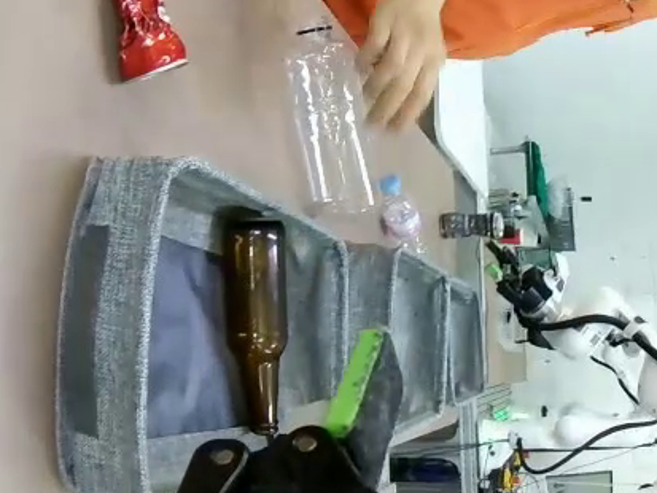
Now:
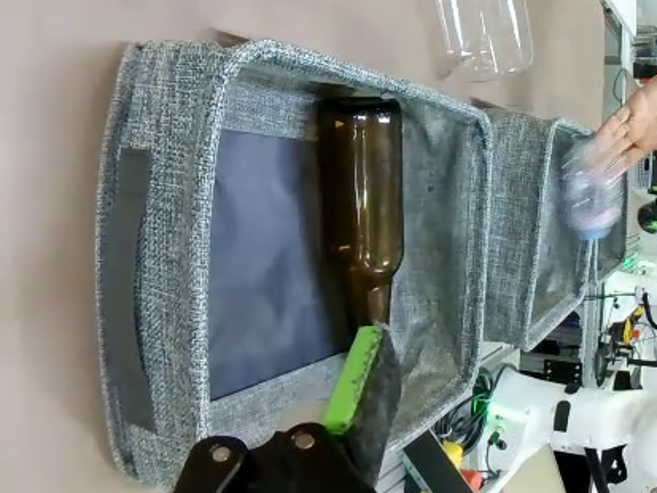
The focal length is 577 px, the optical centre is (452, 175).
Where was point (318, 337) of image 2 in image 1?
[213, 411]
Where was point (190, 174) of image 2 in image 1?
[138, 242]
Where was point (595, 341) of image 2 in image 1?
[475, 487]
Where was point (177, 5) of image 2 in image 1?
[122, 136]
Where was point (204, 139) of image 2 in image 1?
[152, 218]
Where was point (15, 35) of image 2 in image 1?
[20, 135]
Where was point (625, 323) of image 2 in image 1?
[504, 470]
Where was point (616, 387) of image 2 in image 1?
out of view
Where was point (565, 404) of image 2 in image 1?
out of view
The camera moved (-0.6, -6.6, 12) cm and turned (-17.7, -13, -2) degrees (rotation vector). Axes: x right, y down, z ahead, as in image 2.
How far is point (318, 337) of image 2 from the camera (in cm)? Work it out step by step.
Same point in image 1: (213, 411)
Lens distortion: too large to triangulate
Depth by eye ≈ 38.8 cm
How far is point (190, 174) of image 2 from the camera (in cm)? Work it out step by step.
Same point in image 1: (138, 242)
Lens distortion: too large to triangulate
Depth by eye ≈ 20.9 cm
